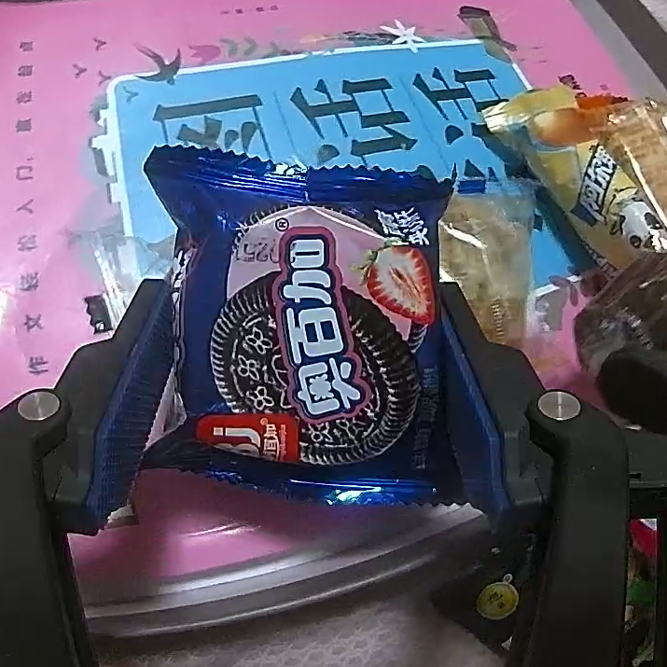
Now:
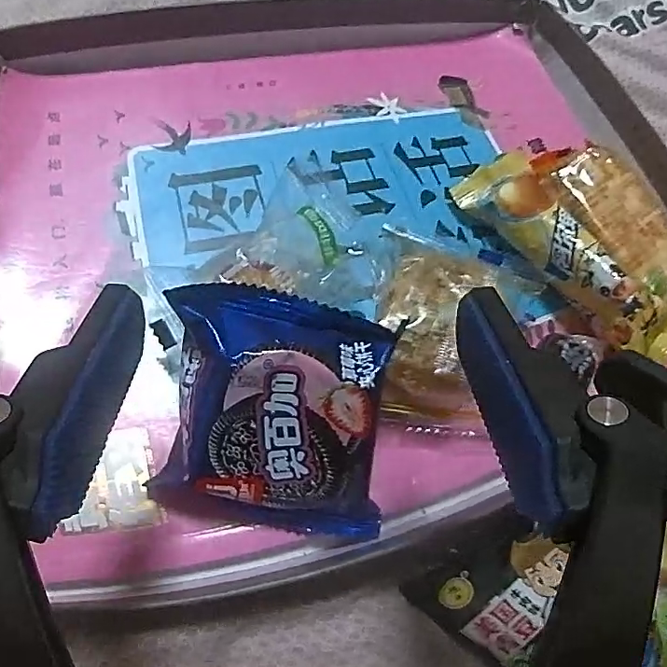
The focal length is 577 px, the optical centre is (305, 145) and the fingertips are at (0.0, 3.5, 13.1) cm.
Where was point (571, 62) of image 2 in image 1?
out of view
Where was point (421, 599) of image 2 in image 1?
[454, 608]
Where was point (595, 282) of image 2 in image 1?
[625, 229]
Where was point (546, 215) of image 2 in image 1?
[580, 147]
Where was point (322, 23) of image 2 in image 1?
out of view
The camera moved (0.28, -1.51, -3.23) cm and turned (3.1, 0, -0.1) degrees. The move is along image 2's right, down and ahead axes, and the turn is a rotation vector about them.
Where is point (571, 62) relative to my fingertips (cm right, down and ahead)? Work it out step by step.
Same point in image 1: out of view, so can't triangulate
Depth ≈ 30.0 cm
Right of the camera ≈ 15.1 cm
Down from the camera ≈ -4.7 cm
Offset = (right, down, depth) - fingertips = (15.1, -4.7, 30.0) - (0.0, 3.5, 13.1) = (15.1, -8.2, 16.9) cm
Is that point where the fingertips would close? no
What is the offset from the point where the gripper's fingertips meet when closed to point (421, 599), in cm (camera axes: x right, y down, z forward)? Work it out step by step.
Same point in image 1: (454, 608)
Lens distortion: large, but it has little effect on this depth
Without the rotation = (454, 608) rotated by (-3.1, 0, 0.1) degrees = (460, 662)
Disparity in y = 662 - 599 = 63 px
Pixels from centre = 662 - 145 = 517 px
Depth = (focal length × move down - pixels from centre × move ahead) / disparity = (577 × (-1.51) - 517 × (-3.23)) / 63 = (-871.27 - (-1669.91)) / 63 = 798.64 / 63 = 12.7 cm
Right of the camera ≈ 3.4 cm
Down from the camera ≈ 13.2 cm
Offset = (right, down, depth) - fingertips = (3.4, 13.2, 12.7) - (0.0, 3.5, 13.1) = (3.4, 9.7, -0.4) cm
Is that point where the fingertips would close? no
